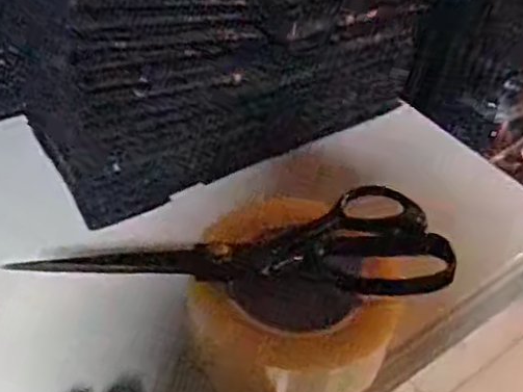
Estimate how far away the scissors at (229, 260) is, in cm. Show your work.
Edge pixels: (3, 266), (455, 266)
Physical span parallel to the image plane ≈ 26.5 cm
Span in pixels = 455 - 3 = 452 px
Focal length ≈ 680 px
Depth = focal length · physical span / span in pixels = 680 · 26.5 / 452 = 39.9 cm
